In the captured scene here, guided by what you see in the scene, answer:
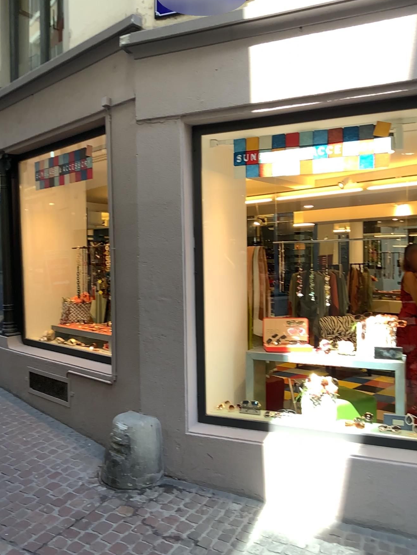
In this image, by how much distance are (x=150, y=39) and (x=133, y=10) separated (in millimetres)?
384

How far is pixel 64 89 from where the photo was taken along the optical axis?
4.49 meters

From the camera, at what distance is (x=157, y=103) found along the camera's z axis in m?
3.68

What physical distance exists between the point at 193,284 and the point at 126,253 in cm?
57

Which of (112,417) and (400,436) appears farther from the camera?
(112,417)

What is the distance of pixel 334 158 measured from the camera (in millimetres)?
3355

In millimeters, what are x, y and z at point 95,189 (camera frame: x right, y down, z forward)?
(-1095, -857, 4920)

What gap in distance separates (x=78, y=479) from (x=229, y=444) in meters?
1.10

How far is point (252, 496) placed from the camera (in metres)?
3.51

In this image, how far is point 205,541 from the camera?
119 inches

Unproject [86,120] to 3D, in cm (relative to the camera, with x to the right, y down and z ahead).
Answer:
(-104, -134, 432)

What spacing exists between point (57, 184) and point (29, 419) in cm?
225

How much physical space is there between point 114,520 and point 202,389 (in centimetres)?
109

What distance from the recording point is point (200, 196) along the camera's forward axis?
3.76 m

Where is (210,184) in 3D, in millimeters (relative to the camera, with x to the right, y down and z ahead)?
(12, -715, 3892)

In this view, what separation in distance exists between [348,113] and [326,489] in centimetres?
247

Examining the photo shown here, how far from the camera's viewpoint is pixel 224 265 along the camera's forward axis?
4.16m

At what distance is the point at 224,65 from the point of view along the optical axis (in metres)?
3.46

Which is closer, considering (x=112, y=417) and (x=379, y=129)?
(x=379, y=129)

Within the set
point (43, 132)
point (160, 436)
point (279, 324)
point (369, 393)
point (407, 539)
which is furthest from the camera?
point (43, 132)

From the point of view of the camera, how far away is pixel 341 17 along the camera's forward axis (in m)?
3.15

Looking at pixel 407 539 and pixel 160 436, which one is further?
pixel 160 436

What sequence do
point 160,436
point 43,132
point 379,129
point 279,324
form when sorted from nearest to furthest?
point 379,129 < point 160,436 < point 279,324 < point 43,132
